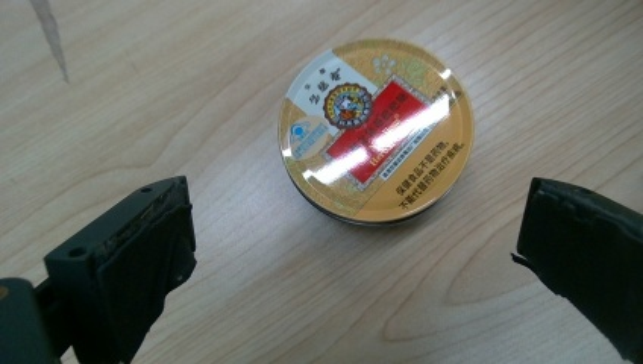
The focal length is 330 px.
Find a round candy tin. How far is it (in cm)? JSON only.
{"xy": [376, 125], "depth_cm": 11.8}
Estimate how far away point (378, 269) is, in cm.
12.9
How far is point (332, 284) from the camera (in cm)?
13.1
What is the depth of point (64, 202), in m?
0.15
